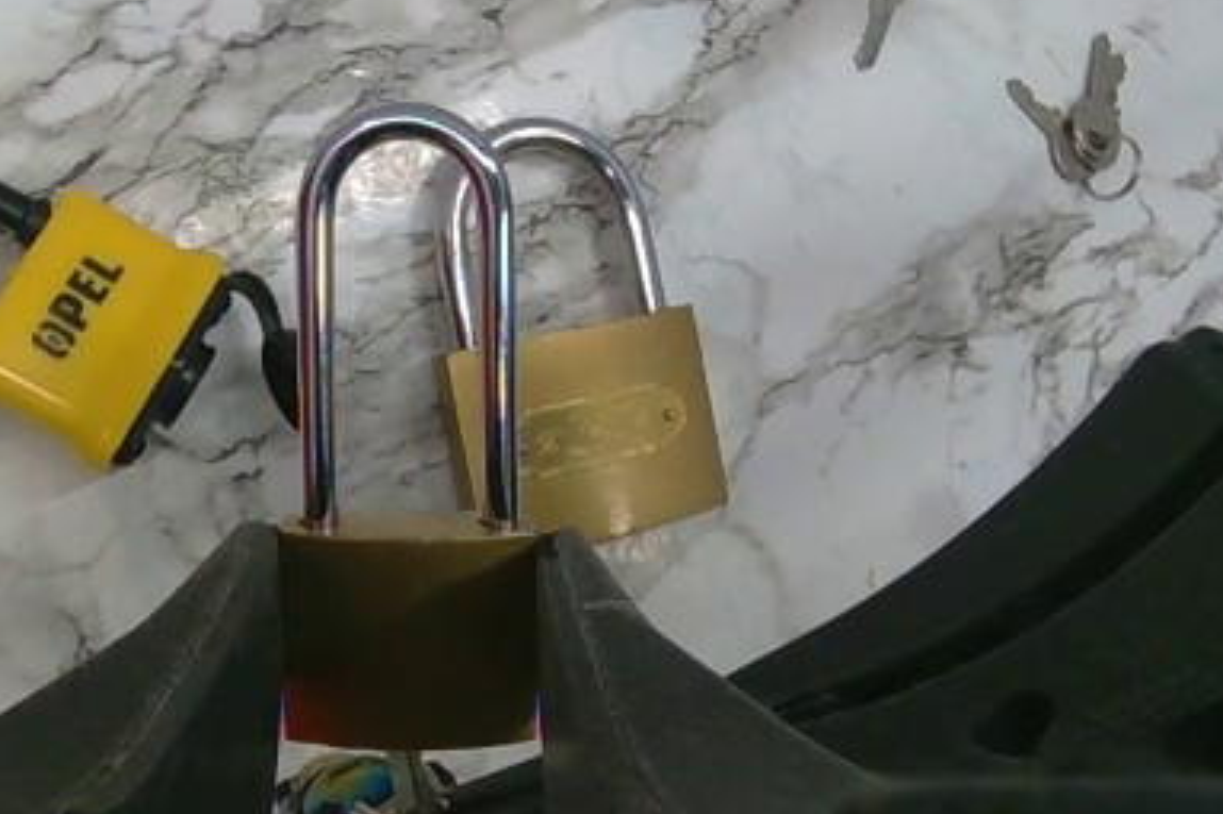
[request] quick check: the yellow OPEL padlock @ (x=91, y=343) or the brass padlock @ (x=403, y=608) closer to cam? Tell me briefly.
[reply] The nearer one is the brass padlock.
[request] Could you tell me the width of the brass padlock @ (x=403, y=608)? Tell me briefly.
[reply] 1.0 inches wide.
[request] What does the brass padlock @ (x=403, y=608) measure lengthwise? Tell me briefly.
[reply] My estimate is 2.9 inches.
